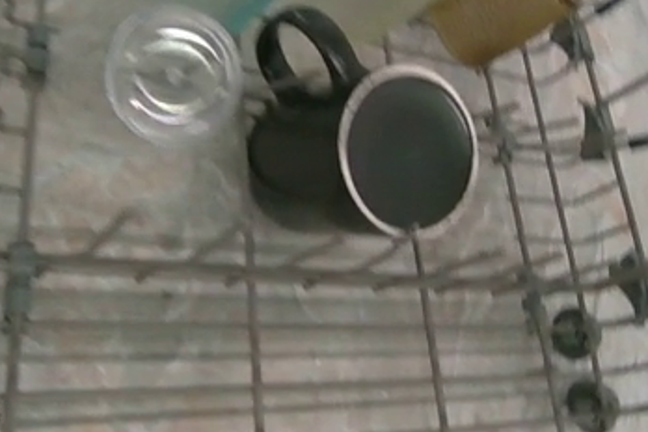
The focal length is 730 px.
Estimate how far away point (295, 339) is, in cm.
39.8
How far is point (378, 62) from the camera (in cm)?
49.0
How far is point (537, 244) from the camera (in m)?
0.533
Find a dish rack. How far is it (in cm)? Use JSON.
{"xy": [215, 373], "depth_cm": 36.7}
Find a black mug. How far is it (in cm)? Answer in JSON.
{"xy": [371, 155], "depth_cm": 32.3}
